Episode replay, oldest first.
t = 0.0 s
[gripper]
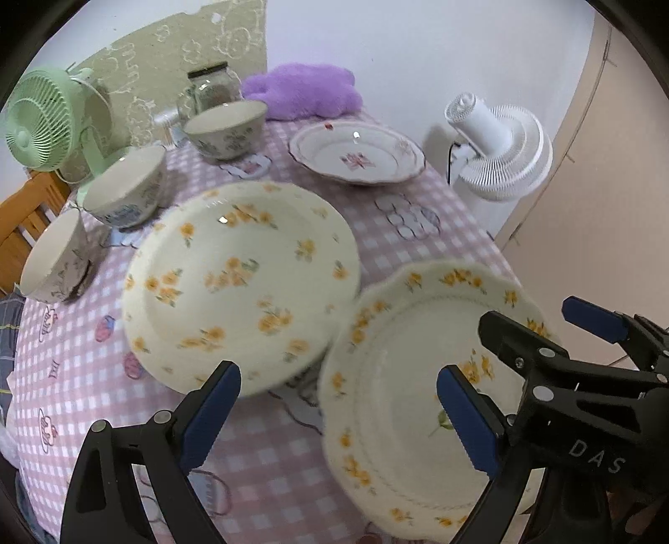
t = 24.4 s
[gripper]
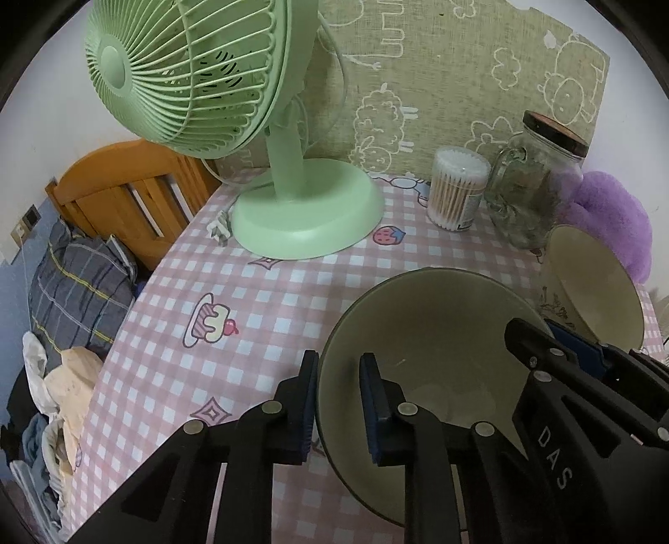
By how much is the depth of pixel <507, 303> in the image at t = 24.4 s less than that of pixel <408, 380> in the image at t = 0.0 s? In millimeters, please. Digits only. 53
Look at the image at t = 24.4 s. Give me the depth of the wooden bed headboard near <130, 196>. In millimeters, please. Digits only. 434
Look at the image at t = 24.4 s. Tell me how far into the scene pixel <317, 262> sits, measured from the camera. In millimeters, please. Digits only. 224
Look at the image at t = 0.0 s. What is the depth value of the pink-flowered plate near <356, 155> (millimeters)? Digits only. 316
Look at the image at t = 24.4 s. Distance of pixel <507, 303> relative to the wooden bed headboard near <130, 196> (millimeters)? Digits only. 706
